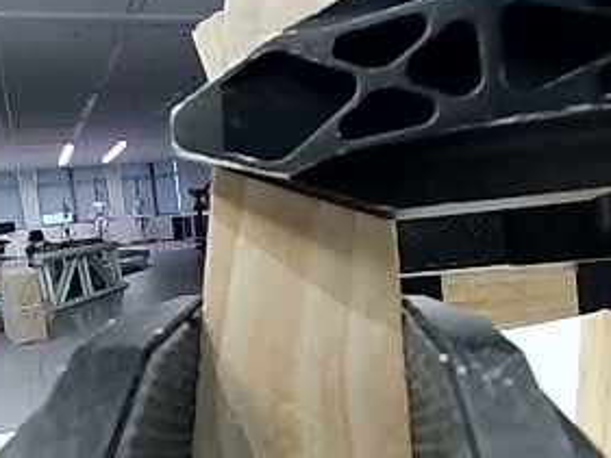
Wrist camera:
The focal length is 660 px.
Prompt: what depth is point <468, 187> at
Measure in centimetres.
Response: Around 8.9 centimetres.

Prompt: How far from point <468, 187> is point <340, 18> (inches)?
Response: ~1.2 inches

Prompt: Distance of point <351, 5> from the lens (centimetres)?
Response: The depth is 9.8 centimetres.

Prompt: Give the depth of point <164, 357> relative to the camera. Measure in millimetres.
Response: Somewhere near 79 millimetres.

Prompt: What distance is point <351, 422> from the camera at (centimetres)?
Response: 8.6 centimetres, roughly.

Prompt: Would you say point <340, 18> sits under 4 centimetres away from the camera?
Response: no

